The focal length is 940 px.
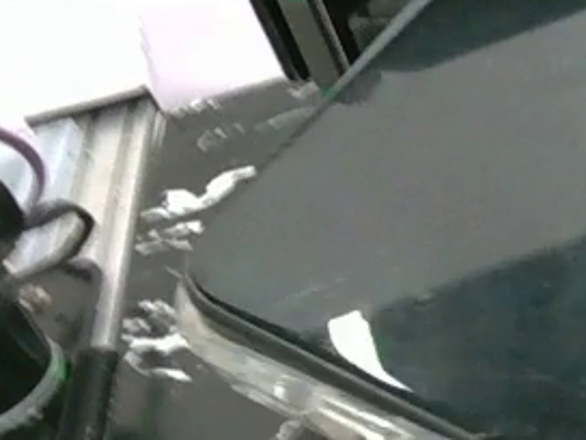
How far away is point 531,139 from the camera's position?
0.101m

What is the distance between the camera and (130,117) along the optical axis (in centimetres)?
70.4

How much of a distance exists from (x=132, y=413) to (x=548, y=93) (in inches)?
15.01

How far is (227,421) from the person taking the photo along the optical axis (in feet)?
1.406

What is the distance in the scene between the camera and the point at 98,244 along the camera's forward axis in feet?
1.920

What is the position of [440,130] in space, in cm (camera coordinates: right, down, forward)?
(1.7, -1.0, 10.8)

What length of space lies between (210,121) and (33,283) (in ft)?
0.565

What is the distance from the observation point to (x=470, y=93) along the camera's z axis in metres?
0.111

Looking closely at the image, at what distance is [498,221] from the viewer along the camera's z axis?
0.311 feet

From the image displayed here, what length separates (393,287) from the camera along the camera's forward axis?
0.094 m

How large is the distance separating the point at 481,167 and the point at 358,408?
31 millimetres

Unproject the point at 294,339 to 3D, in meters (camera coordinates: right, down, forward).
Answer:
(0.000, 0.012, 0.095)

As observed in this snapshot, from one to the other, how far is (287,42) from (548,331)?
10.3 centimetres

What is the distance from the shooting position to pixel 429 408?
8.2cm

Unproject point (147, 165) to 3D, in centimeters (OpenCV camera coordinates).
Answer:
(-9.4, -3.5, 64.2)

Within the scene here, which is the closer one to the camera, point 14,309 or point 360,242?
point 360,242

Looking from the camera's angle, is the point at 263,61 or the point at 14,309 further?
the point at 263,61

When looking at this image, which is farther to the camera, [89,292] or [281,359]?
[89,292]

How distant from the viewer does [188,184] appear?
0.605m

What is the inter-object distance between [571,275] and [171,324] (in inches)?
16.69

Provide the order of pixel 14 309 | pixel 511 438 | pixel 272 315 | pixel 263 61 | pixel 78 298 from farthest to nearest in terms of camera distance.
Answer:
pixel 263 61
pixel 78 298
pixel 14 309
pixel 272 315
pixel 511 438

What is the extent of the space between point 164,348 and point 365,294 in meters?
0.400

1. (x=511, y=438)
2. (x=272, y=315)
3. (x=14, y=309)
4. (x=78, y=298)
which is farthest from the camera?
(x=78, y=298)
